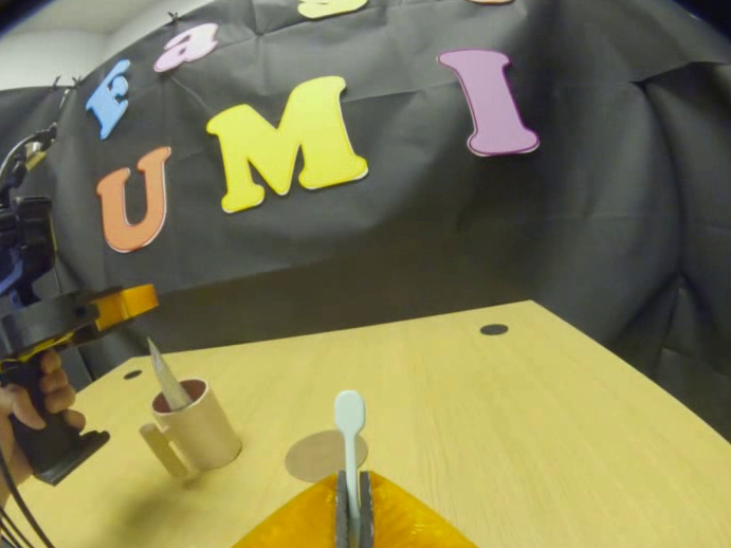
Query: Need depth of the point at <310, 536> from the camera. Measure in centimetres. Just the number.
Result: 7.4
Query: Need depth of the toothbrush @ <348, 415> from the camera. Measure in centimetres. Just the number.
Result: 13.6
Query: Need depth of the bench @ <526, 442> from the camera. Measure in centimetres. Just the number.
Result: 26.0
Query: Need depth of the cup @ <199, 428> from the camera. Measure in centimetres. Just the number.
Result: 27.6
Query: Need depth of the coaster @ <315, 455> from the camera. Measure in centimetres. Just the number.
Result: 30.1
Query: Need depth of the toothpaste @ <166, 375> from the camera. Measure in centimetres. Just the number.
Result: 27.0
